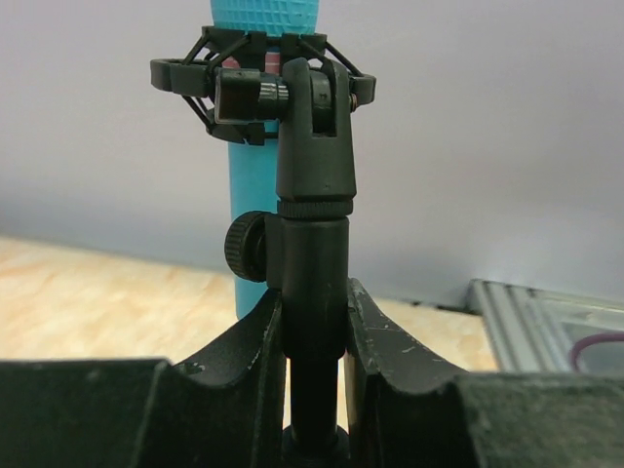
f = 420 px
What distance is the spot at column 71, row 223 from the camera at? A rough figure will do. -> 0.58 m
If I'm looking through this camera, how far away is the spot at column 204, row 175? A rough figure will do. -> 0.52 m
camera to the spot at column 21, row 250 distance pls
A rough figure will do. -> 0.51 m
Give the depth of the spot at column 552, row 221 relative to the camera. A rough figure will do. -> 0.50 m
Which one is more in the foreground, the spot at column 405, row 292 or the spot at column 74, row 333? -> the spot at column 74, row 333
